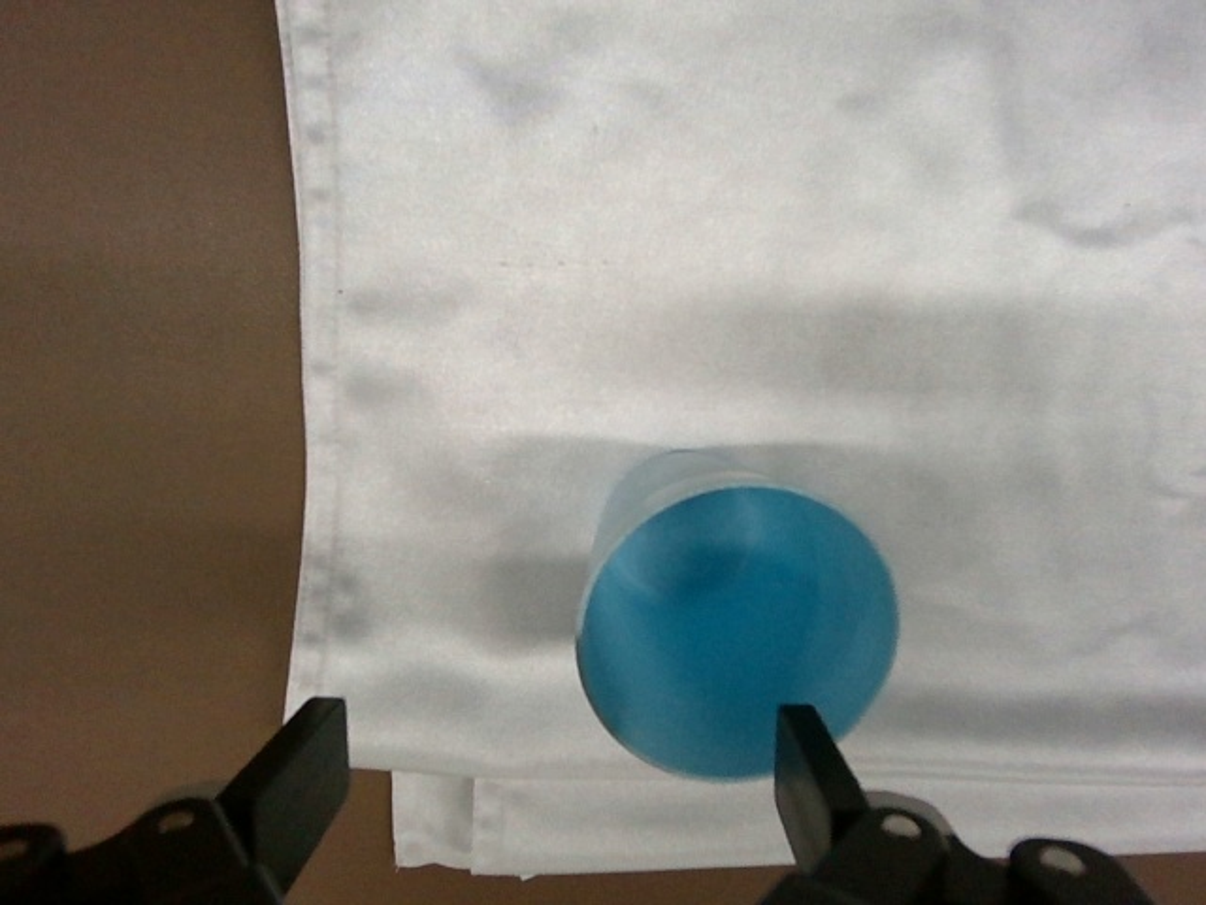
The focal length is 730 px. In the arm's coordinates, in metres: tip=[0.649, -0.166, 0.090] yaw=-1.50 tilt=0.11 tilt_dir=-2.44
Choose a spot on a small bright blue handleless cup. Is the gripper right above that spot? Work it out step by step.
Small bright blue handleless cup: at (739, 602)
Where the gripper would land: (561, 599)
Gap right in the image: about 0.059 m
Gap up in the image: about 0.000 m
Image right, in the arm's axes = (cos(yaw), sin(yaw)) = (cos(-1.50), sin(-1.50)) = (0.071, -0.997)
Image up, in the arm's axes = (-sin(yaw), cos(yaw)) = (0.997, 0.071)
Move = gap right * image right + gap up * image up = 0.059 * (0.071, -0.997) + 0.000 * (0.997, 0.071) = (0.004, -0.059) m
New position = tip + move = (0.649, -0.166) + (0.004, -0.059) = (0.653, -0.225) m
Distance to move = sqrt(0.004^2 + (-0.059)^2) = 0.059 m
Lined up (within 0.02 m)? 0.059 >= 0.02, so no
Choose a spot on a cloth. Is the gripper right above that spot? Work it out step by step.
Cloth: at (869, 249)
Where the gripper would land: (561, 599)
Gap right in the image: about 0.103 m
Gap up in the image: about 0.113 m
Image right, in the arm's axes = (cos(yaw), sin(yaw)) = (cos(-1.50), sin(-1.50)) = (0.071, -0.997)
Image up, in the arm's axes = (-sin(yaw), cos(yaw)) = (0.997, 0.071)
Move = gap right * image right + gap up * image up = 0.103 * (0.071, -0.997) + 0.113 * (0.997, 0.071) = (0.120, -0.095) m
New position = tip + move = (0.649, -0.166) + (0.120, -0.095) = (0.769, -0.261) m
Distance to move = sqrt(0.120^2 + (-0.095)^2) = 0.153 m
Lined up (within 0.02 m)? 0.153 >= 0.02, so no
